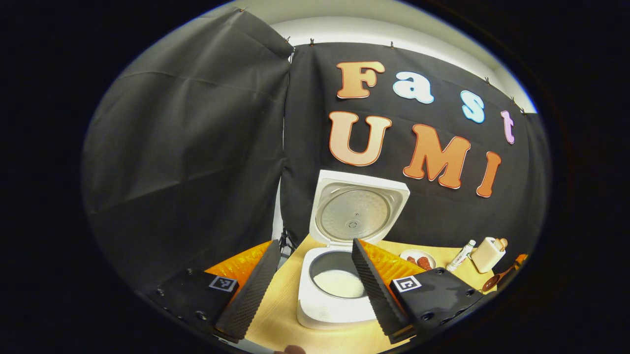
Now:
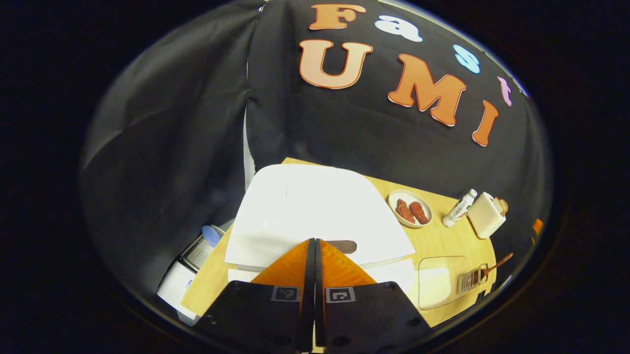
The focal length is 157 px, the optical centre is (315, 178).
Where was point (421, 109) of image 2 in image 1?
[430, 179]
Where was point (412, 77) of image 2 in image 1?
[423, 148]
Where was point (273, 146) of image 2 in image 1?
[302, 211]
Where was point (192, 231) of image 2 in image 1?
hidden
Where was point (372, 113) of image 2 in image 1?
hidden
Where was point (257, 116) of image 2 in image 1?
[290, 184]
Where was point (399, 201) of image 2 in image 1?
[409, 258]
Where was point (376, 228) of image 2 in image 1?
hidden
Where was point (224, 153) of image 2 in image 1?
[259, 212]
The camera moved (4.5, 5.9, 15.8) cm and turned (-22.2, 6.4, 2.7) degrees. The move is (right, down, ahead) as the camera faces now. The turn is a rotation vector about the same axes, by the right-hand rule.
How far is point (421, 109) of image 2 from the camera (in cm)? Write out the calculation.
Match in image 1: (430, 179)
Lens distortion: too large to triangulate
Depth ~ 50.7 cm
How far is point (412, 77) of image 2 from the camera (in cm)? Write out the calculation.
Match in image 1: (423, 148)
Lens distortion: too large to triangulate
Depth ~ 43.1 cm
